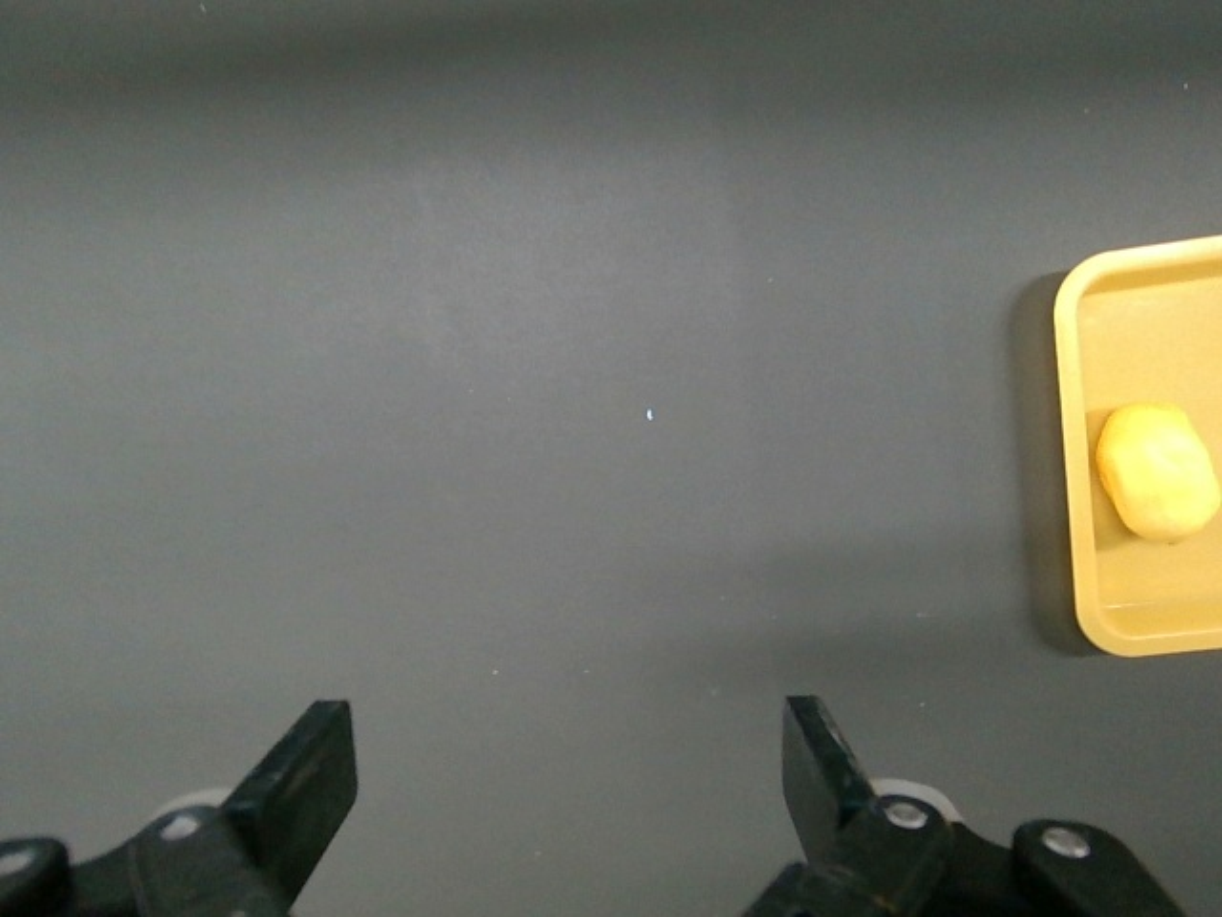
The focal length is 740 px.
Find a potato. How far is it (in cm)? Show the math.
Position in the image: (1156, 469)
Edge pixels: (1125, 408), (1189, 536)
Size in the image = sqrt((1189 - 1125)^2 + (536 - 408)^2) = 143 px
Actual size ≈ 8.3 cm
Depth = focal length * actual size / size in the image = 740 * 8.3 / 143 = 43.0 cm
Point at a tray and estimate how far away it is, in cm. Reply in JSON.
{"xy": [1138, 310], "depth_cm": 48.7}
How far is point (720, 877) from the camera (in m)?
0.543
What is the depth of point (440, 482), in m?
0.532
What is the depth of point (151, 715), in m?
0.562
